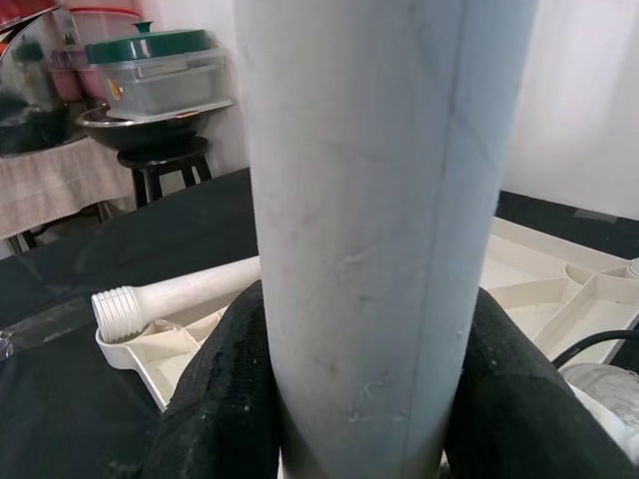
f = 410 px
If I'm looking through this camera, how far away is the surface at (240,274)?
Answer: 423 mm
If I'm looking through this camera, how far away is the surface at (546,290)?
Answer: 431 mm
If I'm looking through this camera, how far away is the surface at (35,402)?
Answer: 353 mm
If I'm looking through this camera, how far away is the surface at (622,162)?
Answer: 578 mm
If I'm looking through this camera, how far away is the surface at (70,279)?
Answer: 524 mm
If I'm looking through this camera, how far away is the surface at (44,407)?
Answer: 348 mm
